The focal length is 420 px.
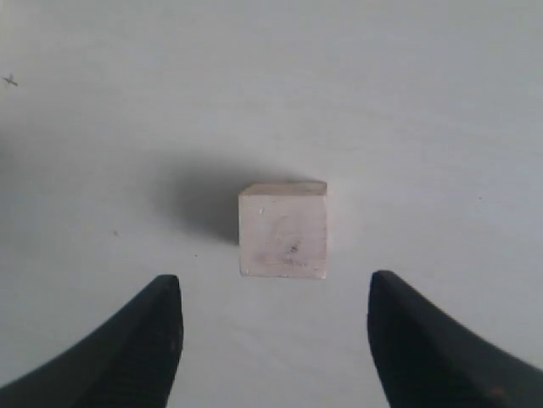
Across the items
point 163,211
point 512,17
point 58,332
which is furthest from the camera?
point 58,332

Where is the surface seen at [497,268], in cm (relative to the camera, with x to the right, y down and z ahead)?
(11.7, 4.1, 21.8)

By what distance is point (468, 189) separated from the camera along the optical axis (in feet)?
0.702

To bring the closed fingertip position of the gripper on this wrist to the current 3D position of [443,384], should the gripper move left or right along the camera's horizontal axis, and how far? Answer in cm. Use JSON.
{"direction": "right", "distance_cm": 2.9}

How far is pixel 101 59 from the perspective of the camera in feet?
0.760

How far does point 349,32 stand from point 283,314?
15.6cm

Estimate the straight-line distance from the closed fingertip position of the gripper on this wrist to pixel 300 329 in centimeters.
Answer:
12.7

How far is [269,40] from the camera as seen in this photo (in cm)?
21.8

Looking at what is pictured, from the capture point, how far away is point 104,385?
0.069 m

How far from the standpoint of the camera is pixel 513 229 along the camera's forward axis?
0.701 ft

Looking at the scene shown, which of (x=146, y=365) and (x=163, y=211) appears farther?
(x=163, y=211)

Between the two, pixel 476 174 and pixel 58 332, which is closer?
pixel 476 174

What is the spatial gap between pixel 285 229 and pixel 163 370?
0.085 metres

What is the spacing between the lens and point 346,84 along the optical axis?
216 mm

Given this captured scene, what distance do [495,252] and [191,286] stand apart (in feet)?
0.541

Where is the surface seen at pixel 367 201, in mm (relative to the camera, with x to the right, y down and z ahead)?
(52, 7, 222)

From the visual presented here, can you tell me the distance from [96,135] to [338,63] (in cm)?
14.0

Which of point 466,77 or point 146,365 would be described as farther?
point 466,77

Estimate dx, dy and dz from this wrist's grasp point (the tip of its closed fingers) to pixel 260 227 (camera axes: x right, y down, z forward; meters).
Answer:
(-0.006, -0.017, 0.057)

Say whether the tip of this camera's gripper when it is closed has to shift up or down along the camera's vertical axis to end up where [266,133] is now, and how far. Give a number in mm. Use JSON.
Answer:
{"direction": "up", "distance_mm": 63}

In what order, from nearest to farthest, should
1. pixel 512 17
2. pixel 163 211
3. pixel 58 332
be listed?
1. pixel 512 17
2. pixel 163 211
3. pixel 58 332

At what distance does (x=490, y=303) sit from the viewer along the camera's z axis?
22.1 centimetres

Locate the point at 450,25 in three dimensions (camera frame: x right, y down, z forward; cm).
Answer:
(8.8, -7.9, 20.6)

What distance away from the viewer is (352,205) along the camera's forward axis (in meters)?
0.223

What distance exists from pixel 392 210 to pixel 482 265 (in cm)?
5.4

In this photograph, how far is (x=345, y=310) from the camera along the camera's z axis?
23.2 centimetres

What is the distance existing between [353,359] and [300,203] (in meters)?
0.113
